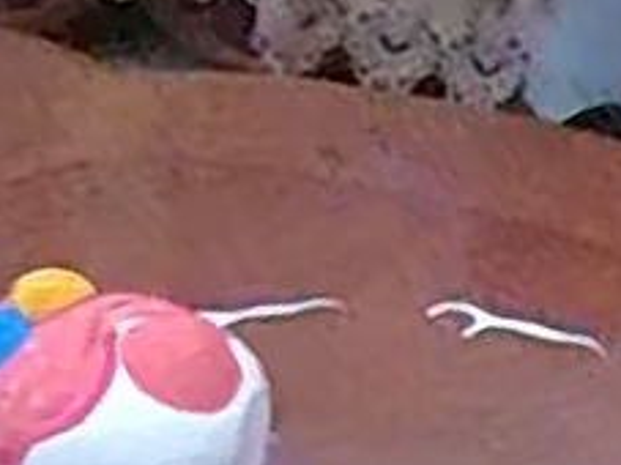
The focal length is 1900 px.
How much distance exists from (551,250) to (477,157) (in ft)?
0.221

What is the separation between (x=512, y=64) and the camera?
1.572 meters

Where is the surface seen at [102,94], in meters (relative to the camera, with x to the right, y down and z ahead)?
(-0.100, -0.067, 0.936)

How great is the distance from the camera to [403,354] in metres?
0.752

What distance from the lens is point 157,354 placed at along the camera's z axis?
608 millimetres

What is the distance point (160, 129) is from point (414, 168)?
0.411ft

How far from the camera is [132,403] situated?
1.912 ft

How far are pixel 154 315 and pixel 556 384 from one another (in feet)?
0.652

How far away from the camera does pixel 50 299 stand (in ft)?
2.011

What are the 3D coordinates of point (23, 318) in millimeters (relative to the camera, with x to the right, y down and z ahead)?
(-90, 27, 610)

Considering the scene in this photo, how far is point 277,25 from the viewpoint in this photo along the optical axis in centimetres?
161.2

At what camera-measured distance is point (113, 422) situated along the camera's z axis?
58.1 centimetres

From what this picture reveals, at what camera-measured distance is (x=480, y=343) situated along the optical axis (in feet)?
2.470

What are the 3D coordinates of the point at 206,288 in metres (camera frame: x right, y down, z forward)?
(-0.042, 0.023, 0.779)

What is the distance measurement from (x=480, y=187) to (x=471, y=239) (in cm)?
3.6

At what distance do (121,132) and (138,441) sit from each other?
324mm

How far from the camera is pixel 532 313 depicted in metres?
0.767
